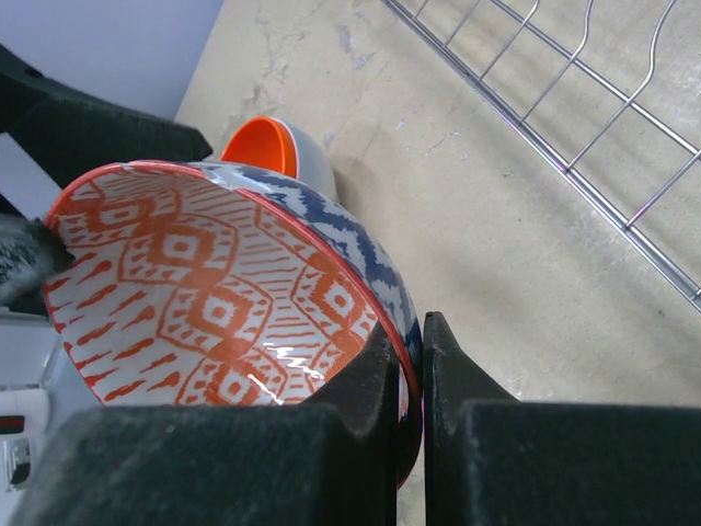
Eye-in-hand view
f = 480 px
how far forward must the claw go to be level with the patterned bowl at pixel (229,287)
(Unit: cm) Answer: 1.5 centimeters or so.
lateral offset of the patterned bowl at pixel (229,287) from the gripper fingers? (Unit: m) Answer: Should be 0.062 meters left.
